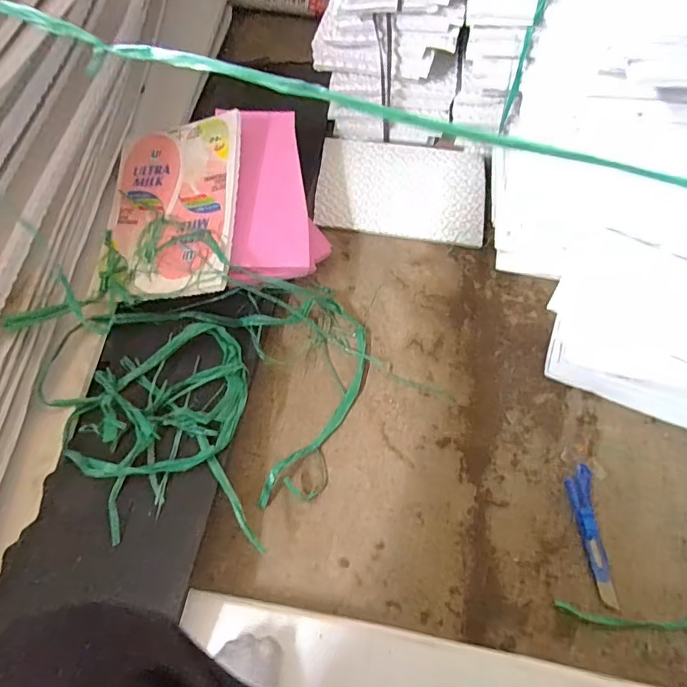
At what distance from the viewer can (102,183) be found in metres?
0.716

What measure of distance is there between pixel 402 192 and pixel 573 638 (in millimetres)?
650

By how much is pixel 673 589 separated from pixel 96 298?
31.10 inches

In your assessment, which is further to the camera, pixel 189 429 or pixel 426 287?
pixel 426 287

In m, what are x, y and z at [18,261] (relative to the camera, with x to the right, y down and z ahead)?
(-0.392, -0.099, 0.596)

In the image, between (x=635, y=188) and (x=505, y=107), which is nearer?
(x=635, y=188)

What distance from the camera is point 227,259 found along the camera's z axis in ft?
2.055

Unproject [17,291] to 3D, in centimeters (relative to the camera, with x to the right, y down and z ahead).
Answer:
(-39.3, -6.3, 59.8)

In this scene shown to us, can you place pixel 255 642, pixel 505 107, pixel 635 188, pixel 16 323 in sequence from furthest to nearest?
pixel 505 107
pixel 635 188
pixel 16 323
pixel 255 642

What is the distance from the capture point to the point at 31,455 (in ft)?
1.895

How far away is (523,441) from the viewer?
2.144 feet

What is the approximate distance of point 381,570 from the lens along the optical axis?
590 mm

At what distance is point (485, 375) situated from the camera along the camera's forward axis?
0.687 metres

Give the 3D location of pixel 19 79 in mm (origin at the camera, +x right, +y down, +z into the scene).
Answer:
(-416, -339, 636)

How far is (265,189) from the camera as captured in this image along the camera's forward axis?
0.707 metres

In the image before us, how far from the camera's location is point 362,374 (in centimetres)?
68.7

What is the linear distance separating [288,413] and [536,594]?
1.220 feet

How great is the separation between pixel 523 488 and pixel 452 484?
89 mm

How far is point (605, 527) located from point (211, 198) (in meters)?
0.659

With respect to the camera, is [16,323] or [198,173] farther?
[198,173]

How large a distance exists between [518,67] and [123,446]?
732 mm

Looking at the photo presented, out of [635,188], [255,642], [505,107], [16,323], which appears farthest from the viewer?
[505,107]

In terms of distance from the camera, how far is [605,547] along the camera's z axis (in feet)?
1.961
